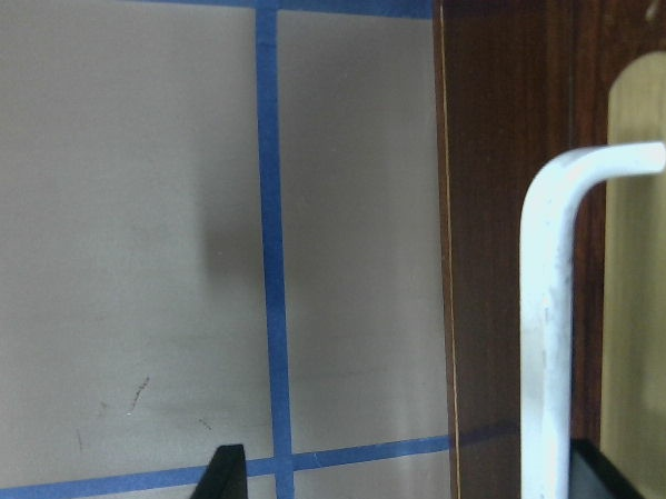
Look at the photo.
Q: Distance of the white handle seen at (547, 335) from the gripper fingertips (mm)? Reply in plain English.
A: 63mm.
